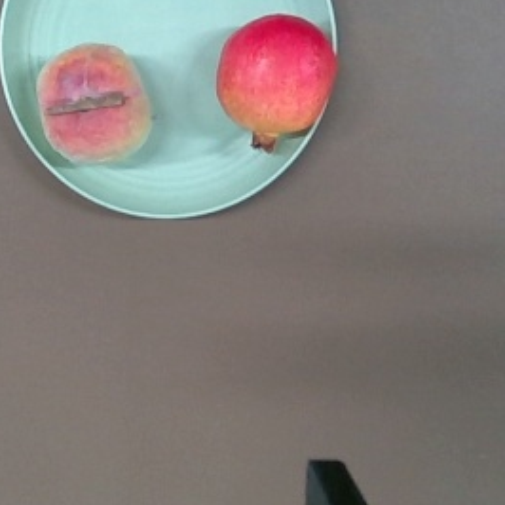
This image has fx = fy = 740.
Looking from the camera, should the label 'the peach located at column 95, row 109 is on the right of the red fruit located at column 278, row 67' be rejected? yes
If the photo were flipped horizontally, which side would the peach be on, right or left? right
